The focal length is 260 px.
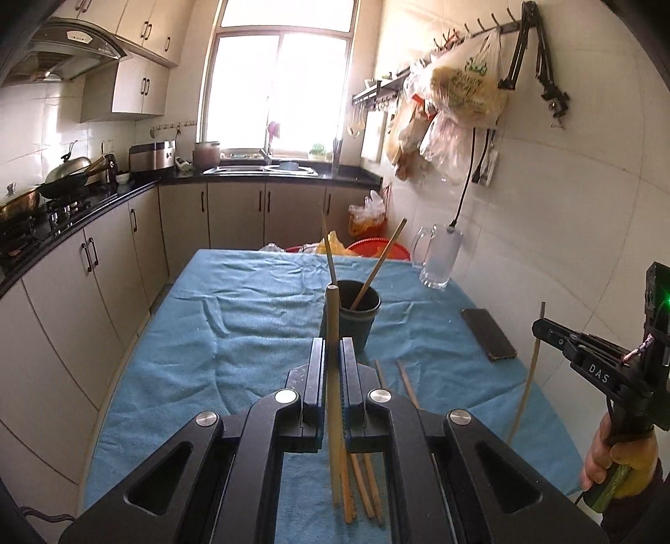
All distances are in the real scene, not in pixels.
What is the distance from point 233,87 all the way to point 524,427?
2462 millimetres

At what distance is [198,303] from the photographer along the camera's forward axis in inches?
17.34

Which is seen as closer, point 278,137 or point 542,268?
point 542,268

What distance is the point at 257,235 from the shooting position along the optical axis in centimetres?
157.9

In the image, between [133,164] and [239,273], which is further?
[133,164]

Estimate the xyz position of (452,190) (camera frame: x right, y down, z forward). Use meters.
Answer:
(0.436, -0.324, 0.837)

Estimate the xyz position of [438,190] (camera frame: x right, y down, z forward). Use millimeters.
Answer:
(420, -354, 925)

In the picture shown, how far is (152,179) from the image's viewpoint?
1.24 meters

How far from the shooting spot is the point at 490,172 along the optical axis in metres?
0.62

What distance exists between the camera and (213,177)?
1.34 metres

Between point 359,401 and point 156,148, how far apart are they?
5.707 feet

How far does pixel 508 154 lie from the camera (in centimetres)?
54.5

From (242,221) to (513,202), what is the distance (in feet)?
4.72

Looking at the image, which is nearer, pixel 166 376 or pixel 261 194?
pixel 166 376

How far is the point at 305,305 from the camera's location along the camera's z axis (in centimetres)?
49.4

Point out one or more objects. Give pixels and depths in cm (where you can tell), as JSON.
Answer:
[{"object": "wooden chopstick", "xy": [334, 335], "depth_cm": 12.9}, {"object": "dark round holder", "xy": [351, 318], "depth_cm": 33.8}, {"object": "red basin", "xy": [379, 249]}]

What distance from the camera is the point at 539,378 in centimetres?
44.1

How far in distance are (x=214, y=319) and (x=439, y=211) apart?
0.88m
